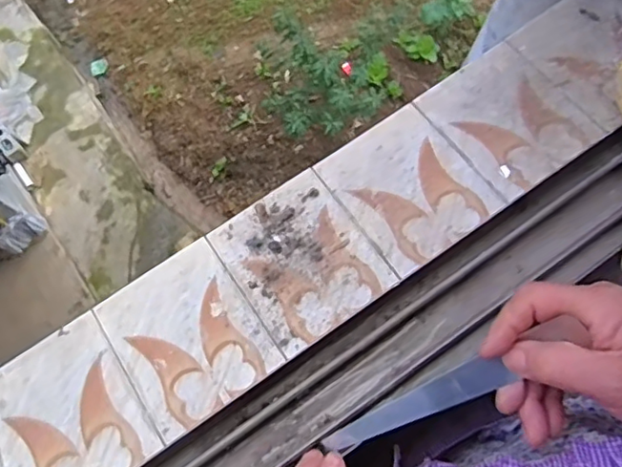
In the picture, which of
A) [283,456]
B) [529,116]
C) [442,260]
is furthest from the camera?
[529,116]

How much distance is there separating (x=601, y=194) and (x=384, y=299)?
172mm

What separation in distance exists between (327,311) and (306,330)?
0.067 feet

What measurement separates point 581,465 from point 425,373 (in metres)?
0.107

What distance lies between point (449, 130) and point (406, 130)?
0.034 m

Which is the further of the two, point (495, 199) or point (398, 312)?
point (495, 199)

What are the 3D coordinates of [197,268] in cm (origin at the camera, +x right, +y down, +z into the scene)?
(-8.5, 2.7, 44.8)

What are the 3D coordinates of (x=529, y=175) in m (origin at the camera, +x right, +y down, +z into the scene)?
(0.168, -0.045, 0.459)

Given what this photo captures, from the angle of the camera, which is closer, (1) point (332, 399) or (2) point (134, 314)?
(1) point (332, 399)

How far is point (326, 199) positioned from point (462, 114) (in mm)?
131

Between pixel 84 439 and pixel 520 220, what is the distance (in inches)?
13.26

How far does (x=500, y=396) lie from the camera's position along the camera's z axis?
341 millimetres

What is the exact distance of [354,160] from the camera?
0.473 meters

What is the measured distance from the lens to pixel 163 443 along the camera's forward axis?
15.92 inches

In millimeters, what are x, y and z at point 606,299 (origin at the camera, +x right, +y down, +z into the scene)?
(152, 34, 309)

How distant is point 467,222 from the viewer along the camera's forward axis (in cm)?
44.5

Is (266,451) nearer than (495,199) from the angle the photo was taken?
Yes

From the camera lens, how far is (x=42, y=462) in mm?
406

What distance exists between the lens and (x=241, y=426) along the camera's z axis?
0.379m

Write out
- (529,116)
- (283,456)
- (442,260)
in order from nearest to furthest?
1. (283,456)
2. (442,260)
3. (529,116)

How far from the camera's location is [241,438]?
0.374m

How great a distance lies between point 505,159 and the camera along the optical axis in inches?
18.27

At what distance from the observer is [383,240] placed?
1.462 ft
